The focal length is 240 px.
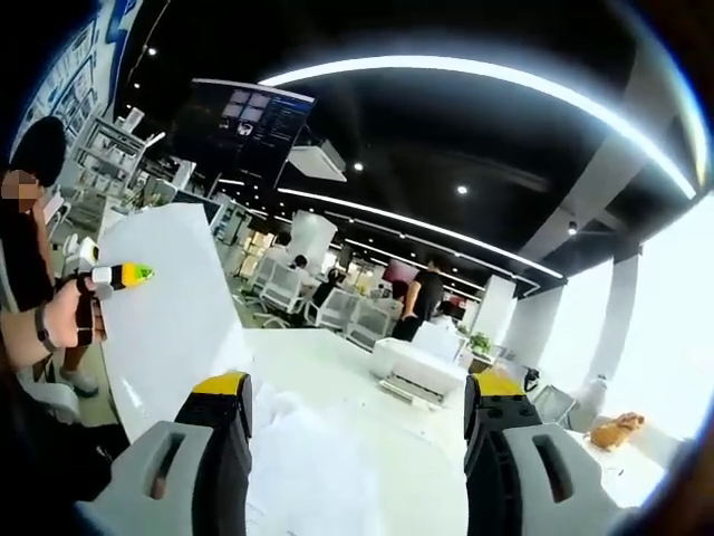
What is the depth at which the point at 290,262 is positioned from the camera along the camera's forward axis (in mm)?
3362

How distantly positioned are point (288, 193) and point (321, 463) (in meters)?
5.831

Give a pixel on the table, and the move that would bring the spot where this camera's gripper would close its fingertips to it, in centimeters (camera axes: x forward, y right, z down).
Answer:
(335,374), offset (63.4, -9.0, 30.4)

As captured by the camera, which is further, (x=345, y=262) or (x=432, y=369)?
(x=345, y=262)

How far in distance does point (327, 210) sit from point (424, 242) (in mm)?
2513

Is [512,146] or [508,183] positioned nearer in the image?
[512,146]

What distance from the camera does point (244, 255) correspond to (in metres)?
4.951

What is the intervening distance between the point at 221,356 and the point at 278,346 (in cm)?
58.5

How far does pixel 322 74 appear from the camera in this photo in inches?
56.20

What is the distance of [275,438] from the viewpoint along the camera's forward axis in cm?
33.2

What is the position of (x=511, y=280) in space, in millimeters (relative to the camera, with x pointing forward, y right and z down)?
(5050, 3900, 240)

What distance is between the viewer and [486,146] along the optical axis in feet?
6.616

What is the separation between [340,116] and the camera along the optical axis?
8.220 ft

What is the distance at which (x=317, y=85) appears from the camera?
2.018 m

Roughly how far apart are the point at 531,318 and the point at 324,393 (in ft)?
18.675

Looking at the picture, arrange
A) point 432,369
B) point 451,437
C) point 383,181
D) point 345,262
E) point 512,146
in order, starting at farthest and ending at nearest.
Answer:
point 345,262
point 383,181
point 512,146
point 432,369
point 451,437

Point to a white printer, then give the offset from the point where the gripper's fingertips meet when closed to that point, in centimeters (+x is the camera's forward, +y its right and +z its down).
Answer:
(418, 374), offset (71.1, 22.8, 35.0)

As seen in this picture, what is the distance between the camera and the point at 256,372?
0.537m

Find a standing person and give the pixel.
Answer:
(418, 302)

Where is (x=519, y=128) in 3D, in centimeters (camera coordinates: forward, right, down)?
(153.0, 153.8, -135.7)
